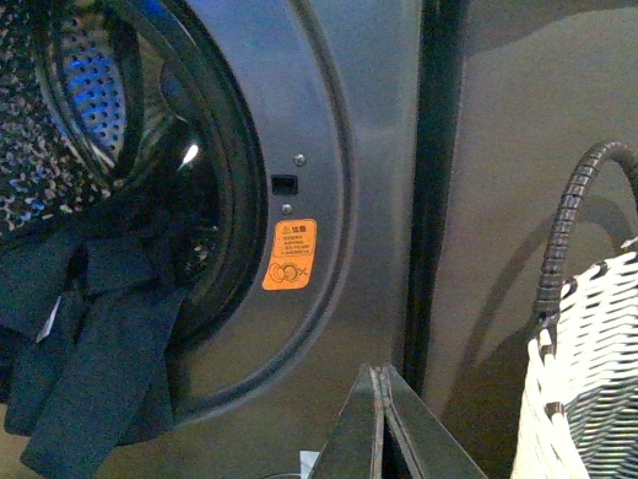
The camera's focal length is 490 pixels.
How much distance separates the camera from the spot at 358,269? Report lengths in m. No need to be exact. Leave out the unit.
0.37
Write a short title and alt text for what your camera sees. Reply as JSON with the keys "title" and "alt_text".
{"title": "Laundry at the Machine", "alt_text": "A grey front-loading machine with dark blue fabric draped out of its round opening, an orange label on its front, a white woven basket on the right and a gripper tip at the bottom."}
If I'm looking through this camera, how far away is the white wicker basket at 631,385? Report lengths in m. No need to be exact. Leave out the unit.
0.39
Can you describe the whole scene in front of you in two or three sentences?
I'm facing a grey front-loading machine with its round door opening uncovered, and dark blue fabric is hanging out of it. An orange label is stuck on the machine beside the opening, and a white woven basket with a dark wrapped handle is on the right. The tip of my gripper shows at the bottom of the view.
